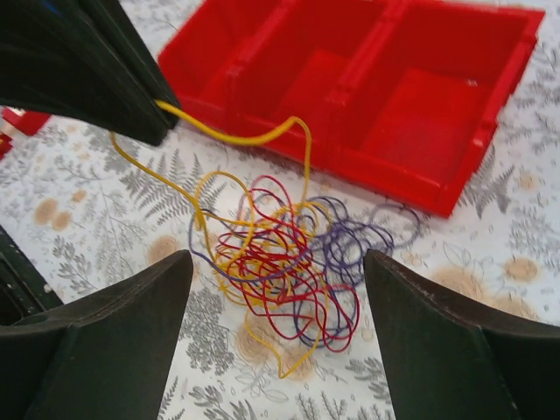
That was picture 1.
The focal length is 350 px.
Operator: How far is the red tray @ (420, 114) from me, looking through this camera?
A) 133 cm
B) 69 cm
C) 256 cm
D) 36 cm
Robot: D) 36 cm
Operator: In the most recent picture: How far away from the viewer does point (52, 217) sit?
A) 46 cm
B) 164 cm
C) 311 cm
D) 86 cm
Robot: A) 46 cm
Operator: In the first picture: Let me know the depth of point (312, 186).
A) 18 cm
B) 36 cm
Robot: B) 36 cm
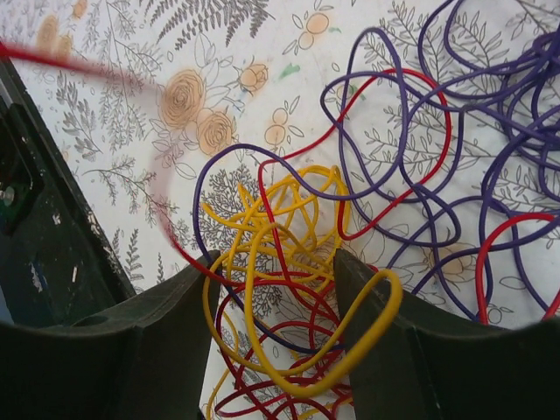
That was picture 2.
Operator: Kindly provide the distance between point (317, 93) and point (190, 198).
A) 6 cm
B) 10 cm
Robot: B) 10 cm
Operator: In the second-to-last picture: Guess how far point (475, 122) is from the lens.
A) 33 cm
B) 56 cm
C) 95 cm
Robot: A) 33 cm
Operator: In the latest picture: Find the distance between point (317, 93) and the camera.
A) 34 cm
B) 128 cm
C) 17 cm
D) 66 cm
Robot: C) 17 cm
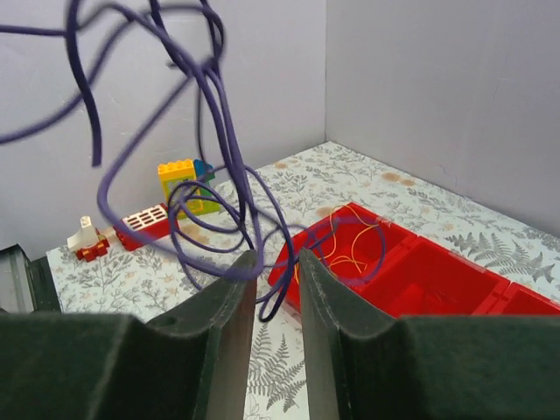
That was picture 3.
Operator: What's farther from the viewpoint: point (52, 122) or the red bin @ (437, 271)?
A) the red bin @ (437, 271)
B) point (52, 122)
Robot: B) point (52, 122)
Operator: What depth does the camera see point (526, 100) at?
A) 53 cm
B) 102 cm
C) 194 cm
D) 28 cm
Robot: A) 53 cm
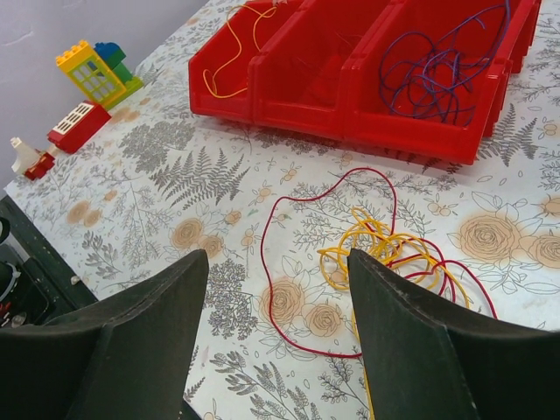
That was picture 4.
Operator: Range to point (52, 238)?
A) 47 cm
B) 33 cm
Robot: A) 47 cm
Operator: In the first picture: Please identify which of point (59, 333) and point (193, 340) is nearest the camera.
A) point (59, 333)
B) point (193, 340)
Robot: A) point (59, 333)
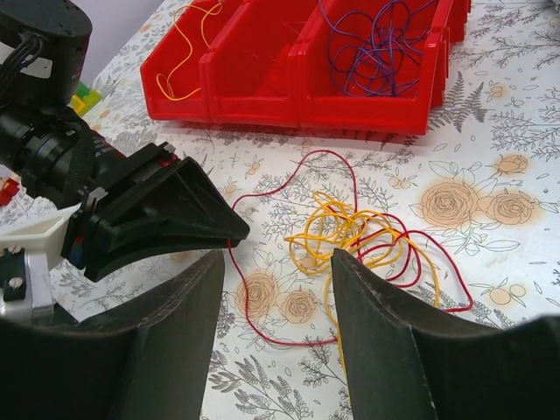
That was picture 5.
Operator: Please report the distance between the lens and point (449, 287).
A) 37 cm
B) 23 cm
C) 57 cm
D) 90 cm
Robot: B) 23 cm
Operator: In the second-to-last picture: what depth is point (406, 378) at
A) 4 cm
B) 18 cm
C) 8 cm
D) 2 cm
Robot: C) 8 cm
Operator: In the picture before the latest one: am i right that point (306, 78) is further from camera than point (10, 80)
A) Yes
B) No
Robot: B) No
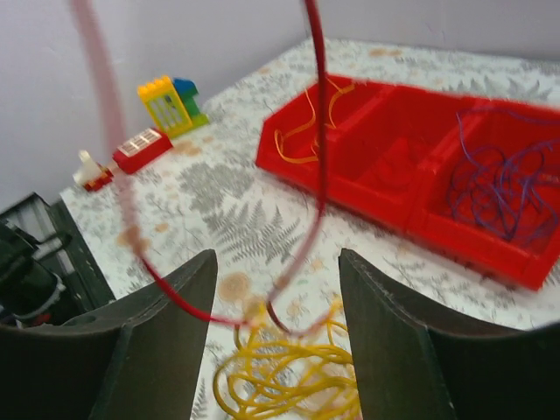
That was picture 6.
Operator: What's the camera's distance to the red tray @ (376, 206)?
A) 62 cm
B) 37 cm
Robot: B) 37 cm
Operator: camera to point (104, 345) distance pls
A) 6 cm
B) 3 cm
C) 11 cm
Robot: A) 6 cm
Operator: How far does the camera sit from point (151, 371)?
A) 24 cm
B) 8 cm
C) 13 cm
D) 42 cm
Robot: B) 8 cm
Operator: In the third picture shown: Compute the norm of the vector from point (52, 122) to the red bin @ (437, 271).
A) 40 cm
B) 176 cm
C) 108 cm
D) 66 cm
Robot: D) 66 cm
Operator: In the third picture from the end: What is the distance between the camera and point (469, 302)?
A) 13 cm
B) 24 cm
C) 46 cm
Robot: B) 24 cm
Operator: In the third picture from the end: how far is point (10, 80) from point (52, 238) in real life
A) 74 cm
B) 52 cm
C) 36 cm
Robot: C) 36 cm
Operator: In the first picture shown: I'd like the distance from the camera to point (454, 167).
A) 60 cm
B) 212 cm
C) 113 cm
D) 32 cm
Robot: D) 32 cm
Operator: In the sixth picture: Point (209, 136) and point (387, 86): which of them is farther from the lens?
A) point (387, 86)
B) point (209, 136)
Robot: B) point (209, 136)
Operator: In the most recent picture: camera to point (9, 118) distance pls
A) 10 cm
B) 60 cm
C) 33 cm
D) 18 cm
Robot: B) 60 cm
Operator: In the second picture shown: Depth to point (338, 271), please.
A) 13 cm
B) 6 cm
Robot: A) 13 cm
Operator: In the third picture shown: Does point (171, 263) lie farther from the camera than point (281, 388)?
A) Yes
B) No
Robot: A) Yes
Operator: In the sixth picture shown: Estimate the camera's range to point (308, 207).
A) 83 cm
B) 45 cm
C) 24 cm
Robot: B) 45 cm
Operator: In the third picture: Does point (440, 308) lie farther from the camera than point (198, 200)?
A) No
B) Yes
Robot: A) No
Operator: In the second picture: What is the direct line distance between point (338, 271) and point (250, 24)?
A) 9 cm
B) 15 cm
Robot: B) 15 cm
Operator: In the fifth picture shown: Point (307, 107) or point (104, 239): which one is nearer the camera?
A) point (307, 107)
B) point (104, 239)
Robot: B) point (104, 239)
